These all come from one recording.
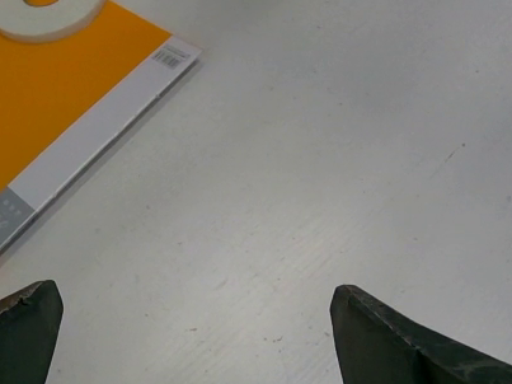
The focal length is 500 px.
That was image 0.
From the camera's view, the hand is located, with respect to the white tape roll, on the right.
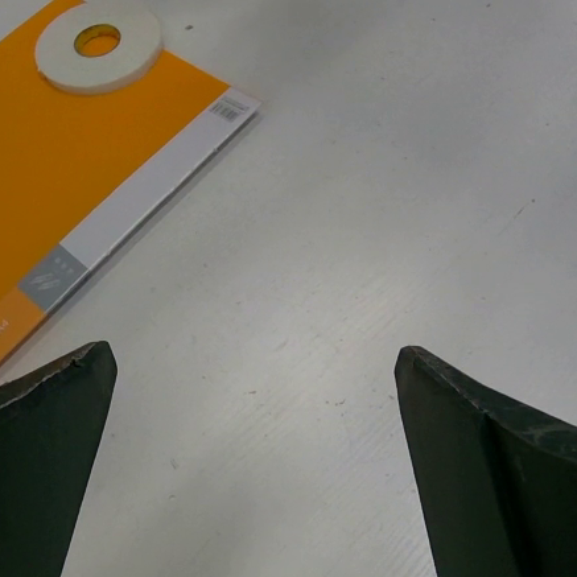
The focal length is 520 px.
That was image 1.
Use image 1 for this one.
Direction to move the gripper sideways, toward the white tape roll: left.
